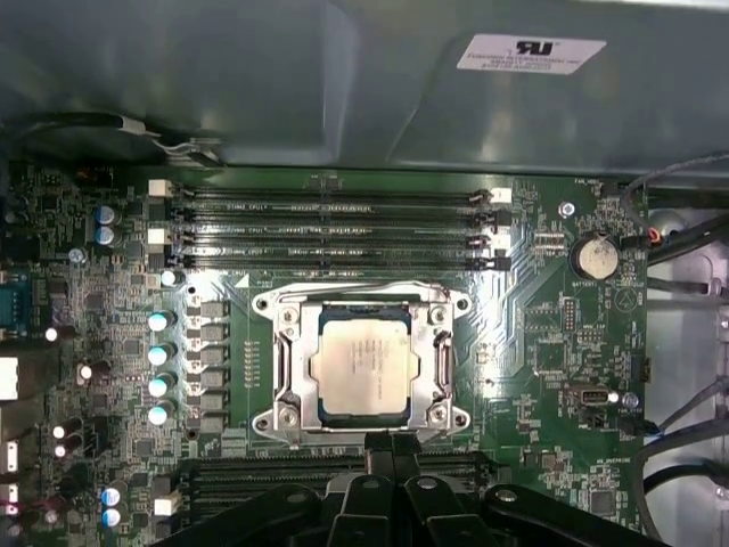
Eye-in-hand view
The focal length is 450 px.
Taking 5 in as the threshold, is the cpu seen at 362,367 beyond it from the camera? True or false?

true

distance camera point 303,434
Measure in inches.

Around 8.3 in.

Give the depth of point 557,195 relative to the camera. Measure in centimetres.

It's 22.3 cm away.

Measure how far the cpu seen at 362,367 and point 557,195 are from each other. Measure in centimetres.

I'd say 12.8 cm.

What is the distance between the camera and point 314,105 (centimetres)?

14.4 cm, roughly.

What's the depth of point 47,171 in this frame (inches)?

Around 8.0 in.

